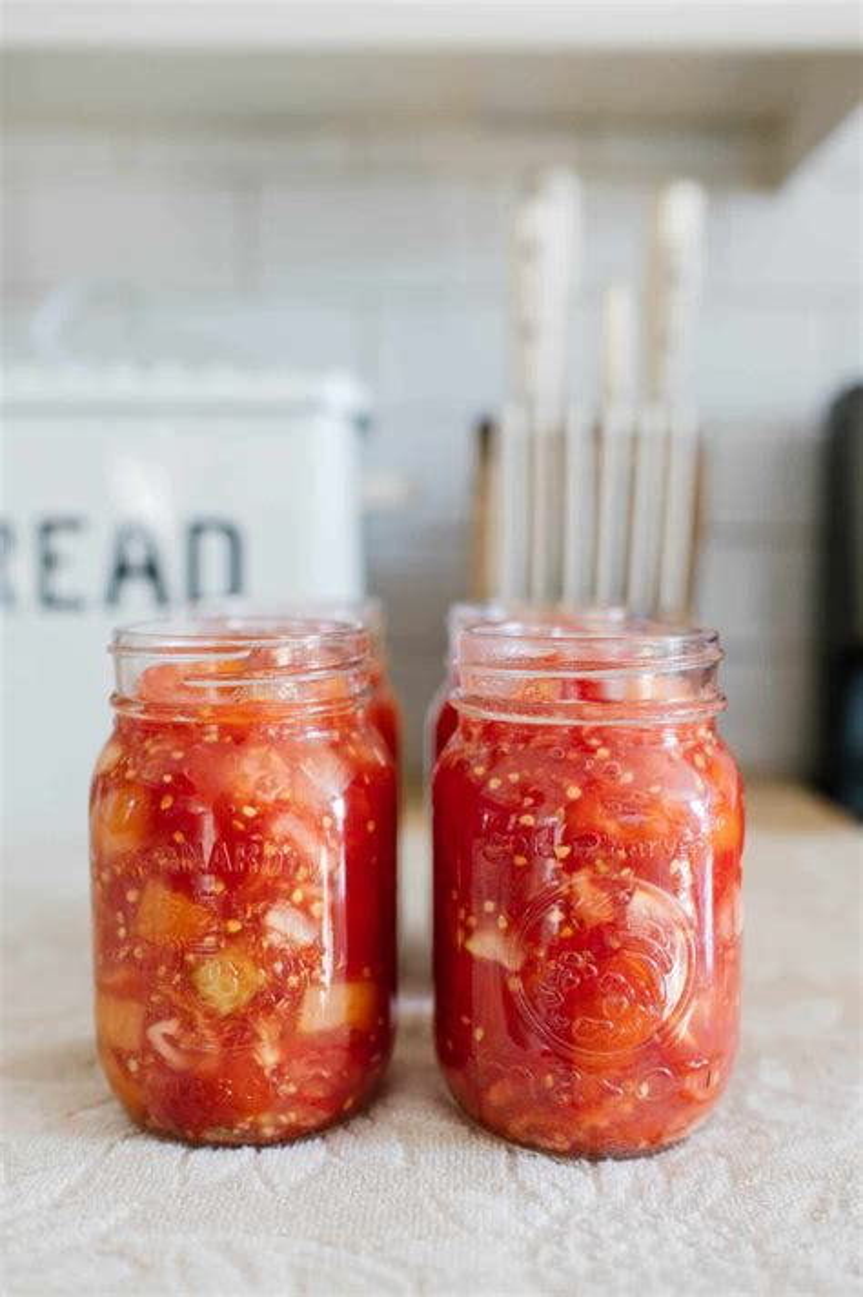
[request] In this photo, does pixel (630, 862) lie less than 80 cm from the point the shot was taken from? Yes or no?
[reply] yes
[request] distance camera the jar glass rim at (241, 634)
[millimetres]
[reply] 463 mm
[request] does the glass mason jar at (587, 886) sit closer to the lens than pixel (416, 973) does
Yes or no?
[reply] yes
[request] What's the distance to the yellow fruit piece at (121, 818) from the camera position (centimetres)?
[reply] 43.9 cm
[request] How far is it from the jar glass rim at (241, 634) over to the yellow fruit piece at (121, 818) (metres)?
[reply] 0.059 m
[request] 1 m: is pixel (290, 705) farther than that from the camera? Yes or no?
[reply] no
